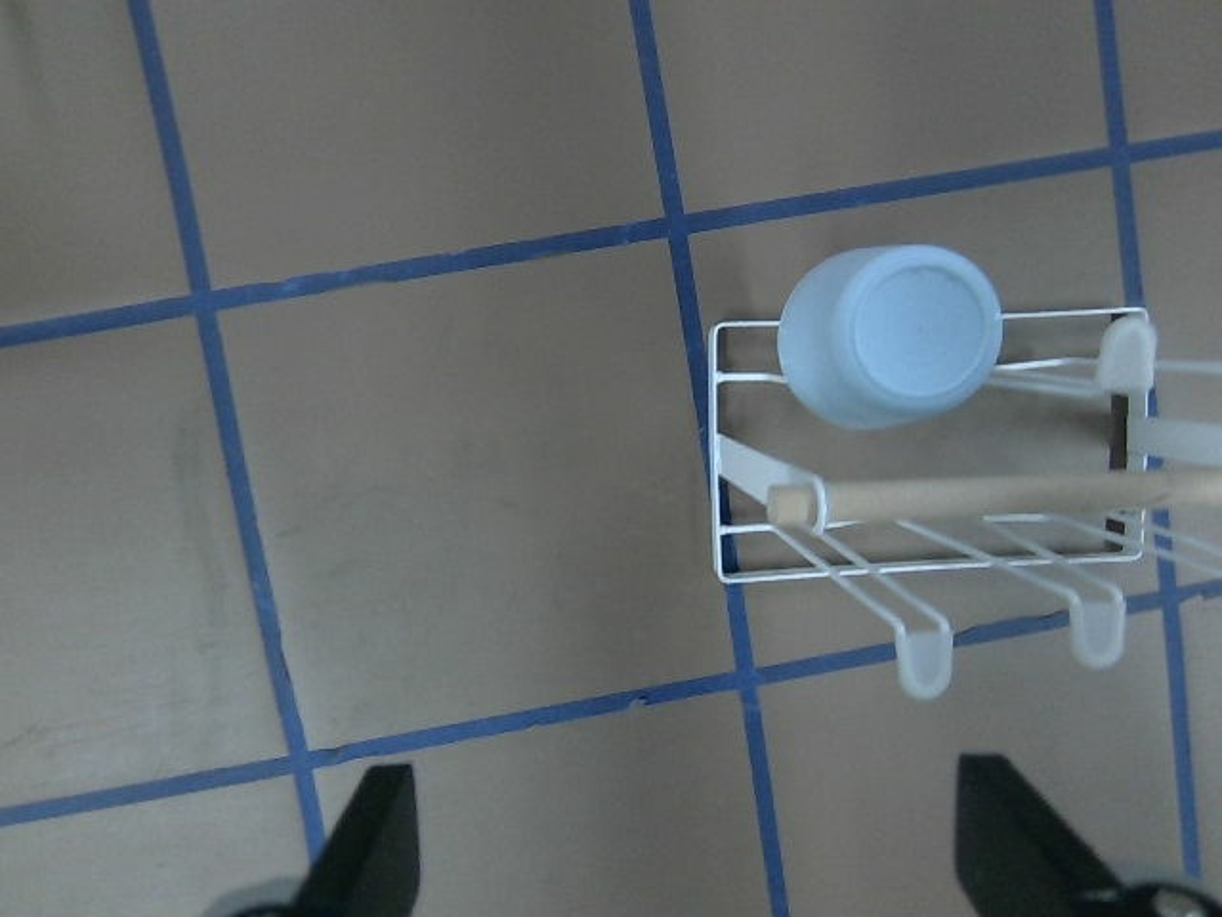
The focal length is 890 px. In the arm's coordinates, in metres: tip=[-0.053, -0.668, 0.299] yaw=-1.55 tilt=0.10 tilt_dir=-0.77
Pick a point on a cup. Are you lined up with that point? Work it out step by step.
Cup: pixel (888, 339)
Where the gripper would land: (598, 547)
Gap right in the image ≈ 0.091 m
Gap up in the image ≈ 0.090 m
Image right, in the arm's axes = (cos(yaw), sin(yaw)) = (cos(-1.55), sin(-1.55)) = (0.021, -1.000)
Image up, in the arm's axes = (-sin(yaw), cos(yaw)) = (1.000, 0.021)
Move = gap right × image right + gap up × image up = 0.091 × (0.021, -1.000) + 0.090 × (1.000, 0.021) = (0.092, -0.089) m
Target = tip + move = (-0.053, -0.668) + (0.092, -0.089) = (0.039, -0.757) m
Length of the move = √(0.092² + (-0.089)²) = 0.128 m
Lined up (within 0.02 m)? 0.128 ≥ 0.02, so no
